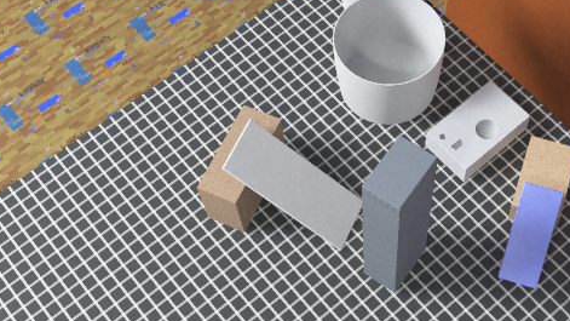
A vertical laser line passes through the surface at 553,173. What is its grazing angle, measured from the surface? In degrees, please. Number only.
90
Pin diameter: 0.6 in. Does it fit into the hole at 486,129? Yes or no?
yes
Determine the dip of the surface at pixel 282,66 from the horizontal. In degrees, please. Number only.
0
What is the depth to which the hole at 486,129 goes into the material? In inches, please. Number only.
0.5
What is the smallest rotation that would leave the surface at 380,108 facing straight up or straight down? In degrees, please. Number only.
87
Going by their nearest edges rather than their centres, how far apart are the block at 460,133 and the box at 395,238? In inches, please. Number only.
4.2
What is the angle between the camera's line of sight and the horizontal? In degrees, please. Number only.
63
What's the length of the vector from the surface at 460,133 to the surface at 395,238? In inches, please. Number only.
10.2
